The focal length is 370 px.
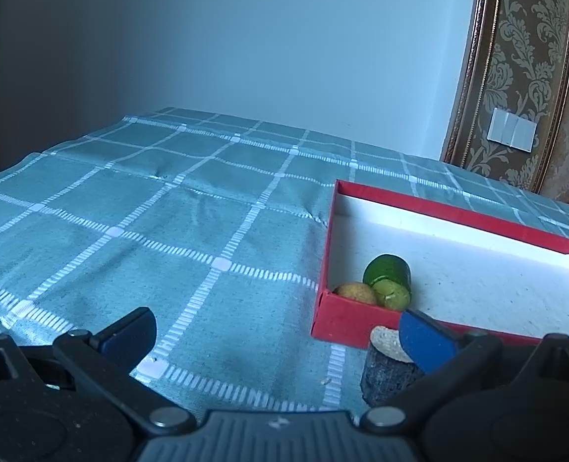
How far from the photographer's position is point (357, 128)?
902 millimetres

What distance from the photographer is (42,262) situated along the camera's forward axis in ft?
0.702

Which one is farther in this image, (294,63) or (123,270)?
(294,63)

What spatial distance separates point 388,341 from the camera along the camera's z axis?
0.567ft

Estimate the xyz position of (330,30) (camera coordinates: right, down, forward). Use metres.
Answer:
(0.111, -0.476, 0.786)

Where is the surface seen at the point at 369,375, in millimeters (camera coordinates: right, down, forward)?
(42, 72, 171)

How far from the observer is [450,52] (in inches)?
31.52

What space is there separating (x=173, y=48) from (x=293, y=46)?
28.9cm

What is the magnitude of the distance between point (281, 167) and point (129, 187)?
8.03 inches

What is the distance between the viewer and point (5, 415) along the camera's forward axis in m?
0.048

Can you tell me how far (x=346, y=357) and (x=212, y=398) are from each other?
8.1 cm

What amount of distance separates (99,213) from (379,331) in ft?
0.794

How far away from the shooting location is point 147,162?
407 millimetres

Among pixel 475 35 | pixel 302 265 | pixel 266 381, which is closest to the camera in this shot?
pixel 266 381

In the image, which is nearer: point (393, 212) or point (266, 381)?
point (266, 381)

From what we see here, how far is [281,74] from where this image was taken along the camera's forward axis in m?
0.830

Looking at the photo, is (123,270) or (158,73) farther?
(158,73)

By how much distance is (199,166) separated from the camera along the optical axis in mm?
421

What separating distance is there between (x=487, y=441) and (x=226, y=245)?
0.249 m

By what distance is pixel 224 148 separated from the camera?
50.5 cm

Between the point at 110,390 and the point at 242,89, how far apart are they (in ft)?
2.827

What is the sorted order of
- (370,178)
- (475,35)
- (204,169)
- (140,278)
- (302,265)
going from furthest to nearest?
1. (475,35)
2. (370,178)
3. (204,169)
4. (302,265)
5. (140,278)

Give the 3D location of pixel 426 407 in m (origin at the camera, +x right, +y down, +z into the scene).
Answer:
(0.028, 0.035, 0.064)
